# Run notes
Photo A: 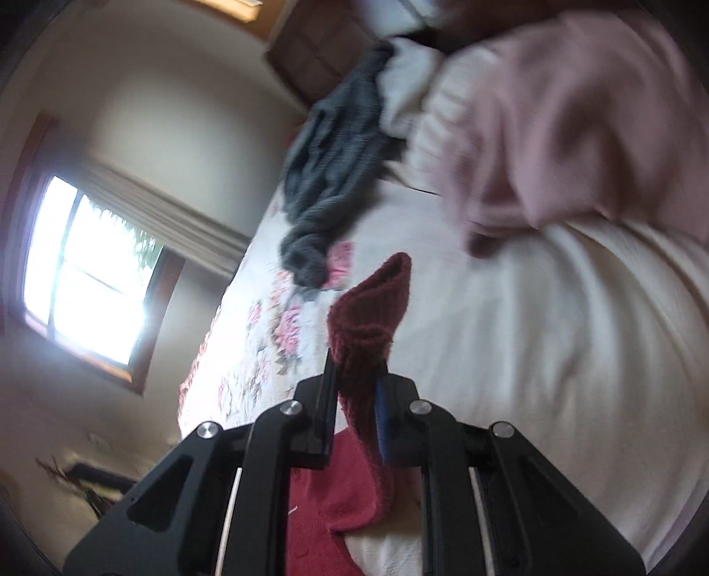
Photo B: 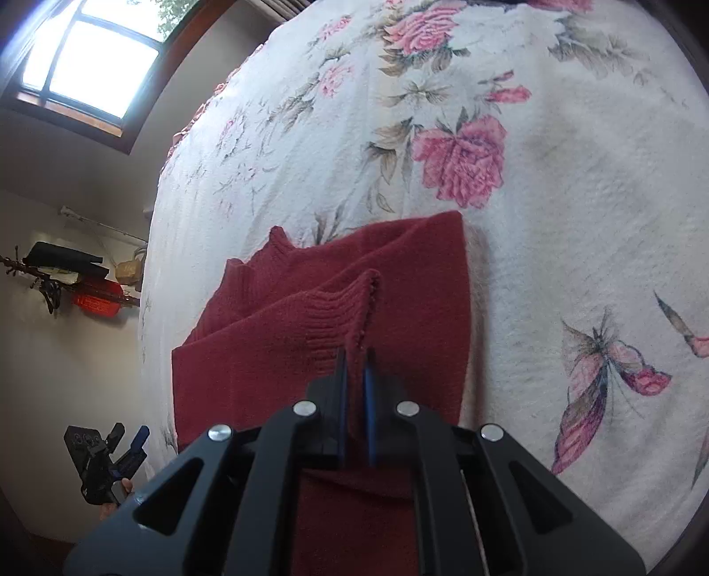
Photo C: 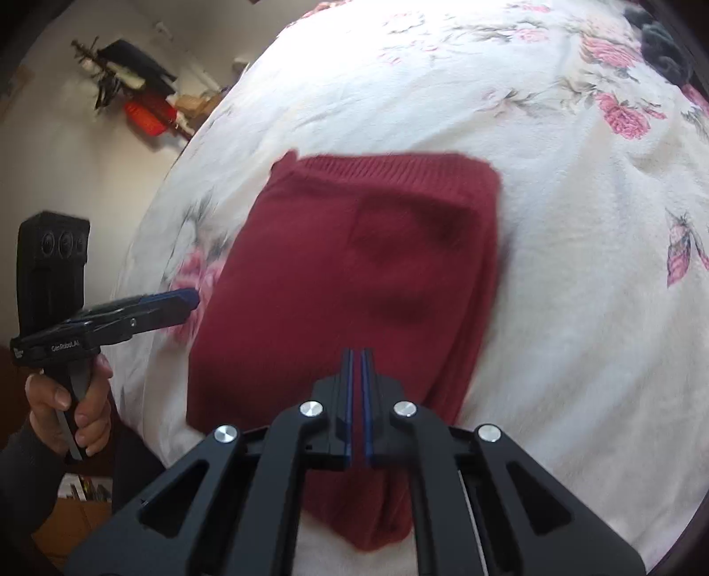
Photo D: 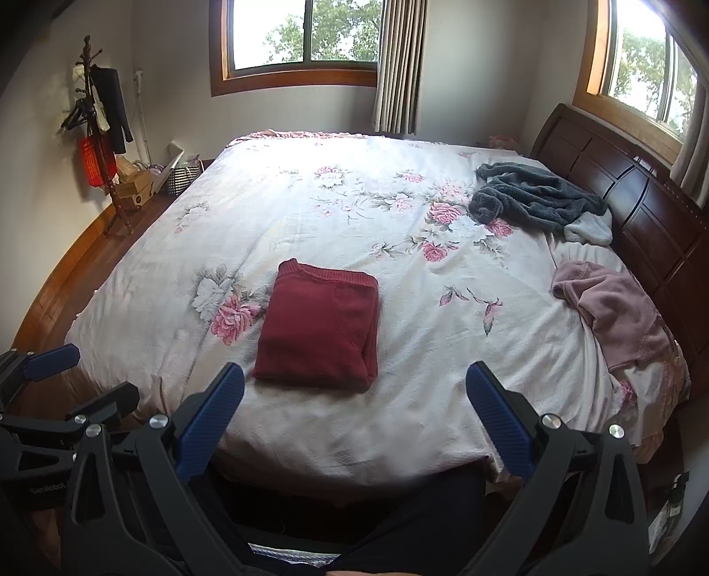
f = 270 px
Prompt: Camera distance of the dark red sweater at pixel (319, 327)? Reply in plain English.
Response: Along the camera's viewing axis, the dark red sweater at pixel (319, 327) is 21.4 inches out.

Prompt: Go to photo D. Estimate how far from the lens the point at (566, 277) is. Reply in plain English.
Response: The point at (566, 277) sits 26.0 inches from the camera.

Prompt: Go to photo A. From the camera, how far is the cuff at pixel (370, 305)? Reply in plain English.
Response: The camera sees the cuff at pixel (370, 305) at a depth of 4.2 inches.

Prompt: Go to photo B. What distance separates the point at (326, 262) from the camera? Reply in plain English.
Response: The image puts the point at (326, 262) at a depth of 8.9 inches.

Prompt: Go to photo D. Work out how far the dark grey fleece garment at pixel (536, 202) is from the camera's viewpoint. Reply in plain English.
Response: The distance between the lens and the dark grey fleece garment at pixel (536, 202) is 33.7 inches.

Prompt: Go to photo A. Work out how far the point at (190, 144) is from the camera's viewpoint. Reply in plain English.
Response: From the lens, the point at (190, 144) is about 52.2 inches away.

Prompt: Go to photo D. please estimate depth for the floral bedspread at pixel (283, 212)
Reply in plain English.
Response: Along the camera's viewing axis, the floral bedspread at pixel (283, 212) is 34.9 inches out.

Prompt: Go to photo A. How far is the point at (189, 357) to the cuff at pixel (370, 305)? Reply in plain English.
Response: The distance from the point at (189, 357) to the cuff at pixel (370, 305) is 87.5 inches.

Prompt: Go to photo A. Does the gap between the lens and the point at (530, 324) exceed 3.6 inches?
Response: yes

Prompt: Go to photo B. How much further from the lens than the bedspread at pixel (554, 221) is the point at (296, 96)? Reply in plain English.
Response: Relative to the camera, the point at (296, 96) is deeper than the bedspread at pixel (554, 221) by 10.5 inches.

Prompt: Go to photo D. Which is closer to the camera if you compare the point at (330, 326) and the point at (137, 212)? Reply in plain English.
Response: Comparing the point at (330, 326) with the point at (137, 212), the nearer to the camera is the point at (330, 326).

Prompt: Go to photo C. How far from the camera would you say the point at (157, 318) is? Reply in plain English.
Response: Seen from the camera, the point at (157, 318) lies at a depth of 7.7 inches.

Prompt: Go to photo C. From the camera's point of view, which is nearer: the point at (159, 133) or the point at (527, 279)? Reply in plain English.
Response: Looking at the point at (159, 133) and the point at (527, 279), what sits nearer the lens is the point at (527, 279).

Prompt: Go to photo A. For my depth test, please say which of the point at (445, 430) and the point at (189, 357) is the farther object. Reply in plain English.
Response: Seen from the camera, of the point at (445, 430) and the point at (189, 357) the further one is the point at (189, 357).

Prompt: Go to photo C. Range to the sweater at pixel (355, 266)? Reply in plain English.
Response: The distance between the lens and the sweater at pixel (355, 266) is 7.2 inches.

